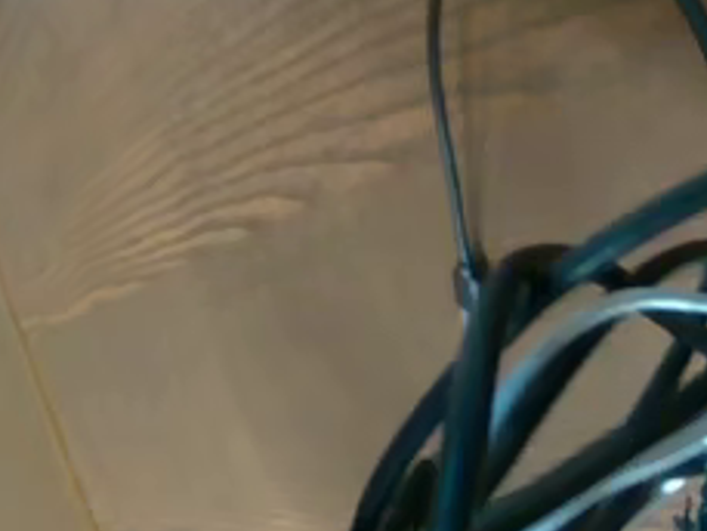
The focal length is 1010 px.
Question: how far away is the surface at (205, 347) from the camera in this shot
Measure in m.
Answer: 0.620m.

Question: What is the Euclidean distance between the surface at (301, 276) and the surface at (162, 452)? Measure in m.
Answer: 0.274m.

Question: Which of these is closer to the viewer: the surface at (338, 495) or the surface at (162, 452)?
Answer: The surface at (338, 495).

